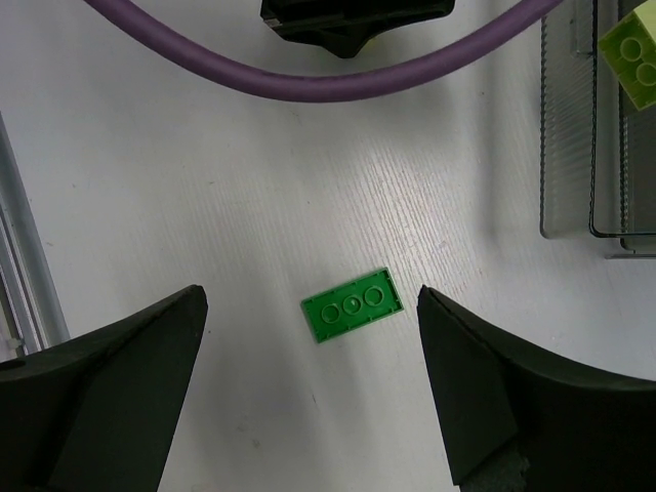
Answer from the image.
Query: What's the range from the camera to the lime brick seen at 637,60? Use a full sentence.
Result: Looking through the camera, the lime brick seen at 637,60 is about 21.2 cm away.
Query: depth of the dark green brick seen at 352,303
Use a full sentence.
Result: The dark green brick seen at 352,303 appears at a camera distance of 28.3 cm.
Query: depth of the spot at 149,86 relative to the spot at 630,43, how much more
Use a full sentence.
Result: Along the optical axis, the spot at 149,86 is offset behind the spot at 630,43 by 8.0 cm.
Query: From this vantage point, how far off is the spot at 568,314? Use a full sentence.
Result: Seen from the camera, the spot at 568,314 lies at a depth of 28.5 cm.
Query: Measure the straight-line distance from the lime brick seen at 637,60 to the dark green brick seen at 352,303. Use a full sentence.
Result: The lime brick seen at 637,60 and the dark green brick seen at 352,303 are 21.5 cm apart.
